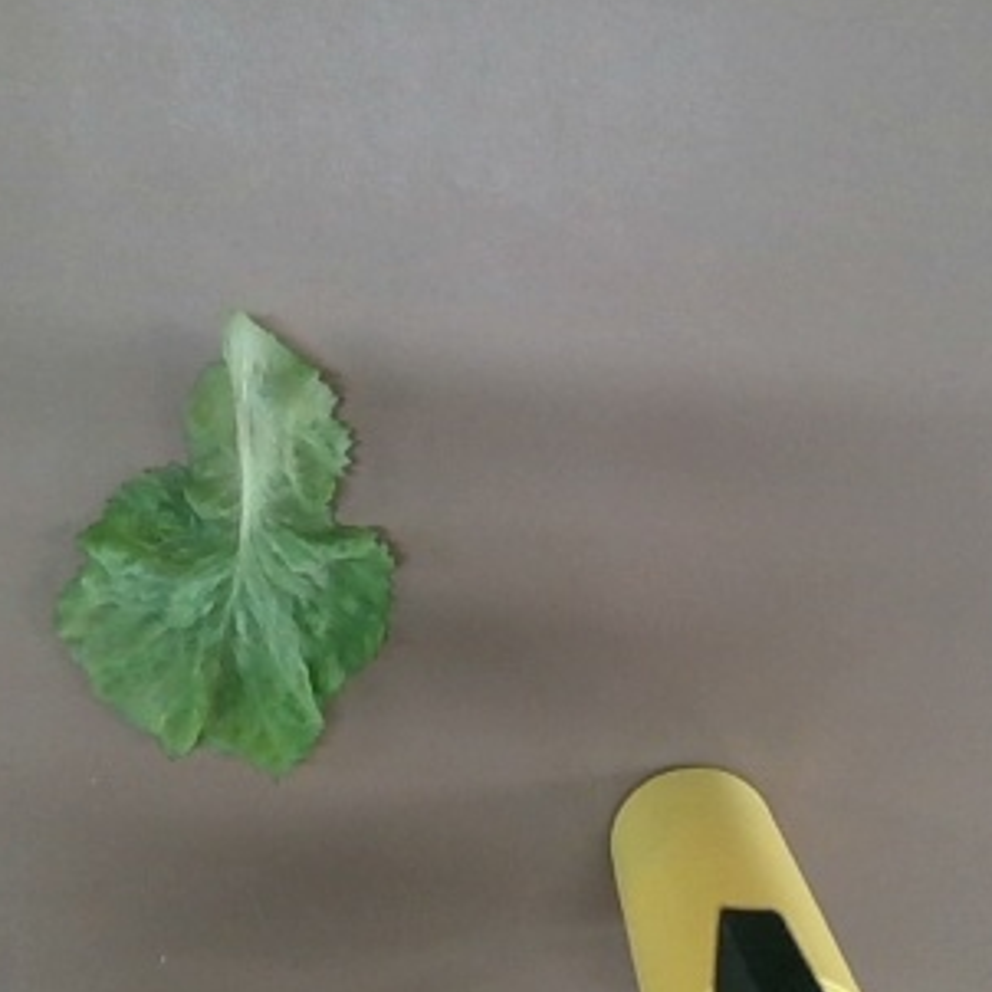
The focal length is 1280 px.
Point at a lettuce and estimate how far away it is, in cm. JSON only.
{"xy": [228, 569], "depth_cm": 46.6}
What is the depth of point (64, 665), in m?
0.495
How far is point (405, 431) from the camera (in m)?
0.473
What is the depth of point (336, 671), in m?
0.488
